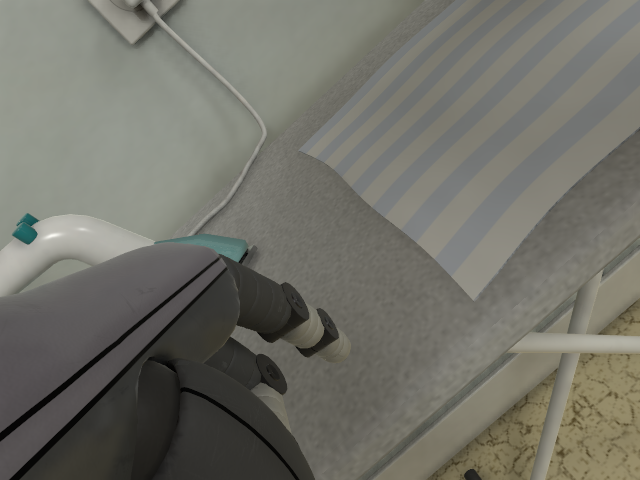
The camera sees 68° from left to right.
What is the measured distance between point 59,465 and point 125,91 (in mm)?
557

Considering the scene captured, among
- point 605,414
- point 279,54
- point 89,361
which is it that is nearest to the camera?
point 89,361

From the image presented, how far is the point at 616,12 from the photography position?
0.318 meters

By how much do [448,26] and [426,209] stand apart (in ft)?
0.773

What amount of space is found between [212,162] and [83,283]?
1.792 feet

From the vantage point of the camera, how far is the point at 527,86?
0.326m

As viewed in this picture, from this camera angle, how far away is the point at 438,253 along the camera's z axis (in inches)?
11.03

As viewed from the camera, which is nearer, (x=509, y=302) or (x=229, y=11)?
(x=509, y=302)

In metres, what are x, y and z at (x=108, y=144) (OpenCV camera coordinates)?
(-0.247, -0.111, 0.556)

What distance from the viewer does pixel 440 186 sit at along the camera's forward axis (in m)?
0.316

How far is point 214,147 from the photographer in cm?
60.0

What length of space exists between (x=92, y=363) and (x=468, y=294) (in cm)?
21.6

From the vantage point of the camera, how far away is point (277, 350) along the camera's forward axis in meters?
0.316

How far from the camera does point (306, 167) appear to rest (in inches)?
17.75

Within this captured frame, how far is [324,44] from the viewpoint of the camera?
589mm

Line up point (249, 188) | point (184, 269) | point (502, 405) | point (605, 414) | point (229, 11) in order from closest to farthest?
point (184, 269) < point (249, 188) < point (229, 11) < point (605, 414) < point (502, 405)

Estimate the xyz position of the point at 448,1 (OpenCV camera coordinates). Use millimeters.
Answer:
(131, -244, 487)

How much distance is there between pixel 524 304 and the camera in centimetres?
23.4

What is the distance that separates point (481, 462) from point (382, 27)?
923 mm

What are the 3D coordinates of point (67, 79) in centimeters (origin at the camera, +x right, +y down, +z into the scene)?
(-27.2, -17.3, 51.3)

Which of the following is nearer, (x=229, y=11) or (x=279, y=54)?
(x=229, y=11)

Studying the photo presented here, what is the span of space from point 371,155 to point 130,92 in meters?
0.312

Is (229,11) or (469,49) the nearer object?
(469,49)
